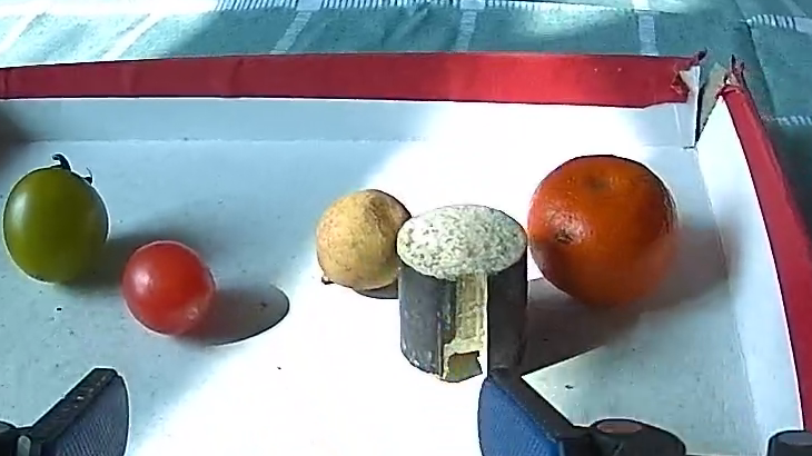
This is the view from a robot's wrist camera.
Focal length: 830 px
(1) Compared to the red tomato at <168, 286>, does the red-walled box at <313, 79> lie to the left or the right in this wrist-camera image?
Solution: right
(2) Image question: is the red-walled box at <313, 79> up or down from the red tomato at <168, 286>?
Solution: up
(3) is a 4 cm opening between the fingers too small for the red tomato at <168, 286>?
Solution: no
